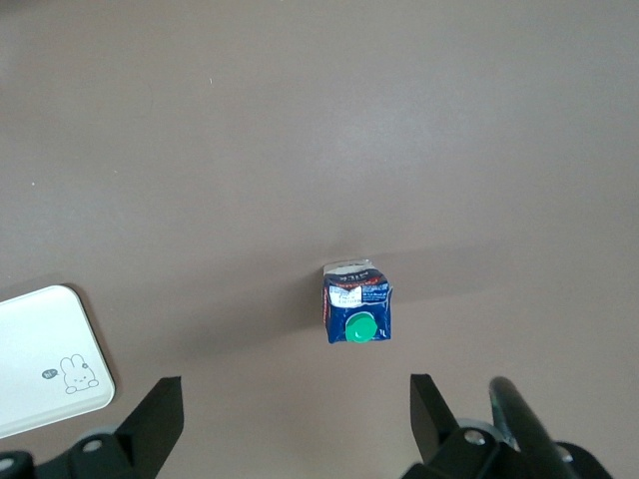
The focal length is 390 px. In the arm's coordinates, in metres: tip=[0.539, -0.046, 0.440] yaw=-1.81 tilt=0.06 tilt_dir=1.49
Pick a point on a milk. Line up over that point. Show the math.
Milk: at (356, 310)
Spot straight below the gripper: (328, 243)
Gap right in the image: about 0.036 m
Gap up in the image: about -0.048 m
Image right, in the arm's axes = (cos(yaw), sin(yaw)) = (cos(-1.81), sin(-1.81)) = (-0.237, -0.972)
Image up, in the arm's axes = (-sin(yaw), cos(yaw)) = (0.972, -0.237)
Move = gap right * image right + gap up * image up = 0.036 * (-0.237, -0.972) + (-0.048) * (0.972, -0.237) = (-0.055, -0.024) m
Target = tip + move = (0.539, -0.046) + (-0.055, -0.024) = (0.484, -0.070) m
Length of the move = sqrt((-0.055)^2 + (-0.024)^2) = 0.060 m
Lined up before the move (within 0.02 m)? 0.060 >= 0.02, so no
